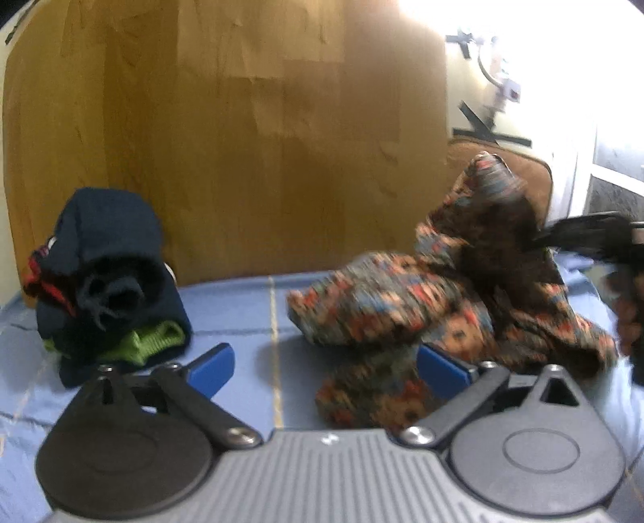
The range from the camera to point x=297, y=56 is three hundred forty-three millimetres.
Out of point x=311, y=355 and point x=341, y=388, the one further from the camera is point x=311, y=355.
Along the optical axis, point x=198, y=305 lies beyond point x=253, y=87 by sixty millimetres.
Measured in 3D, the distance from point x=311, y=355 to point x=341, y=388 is one hundred three millimetres.
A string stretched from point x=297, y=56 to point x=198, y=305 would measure three hundred ninety-five millimetres.
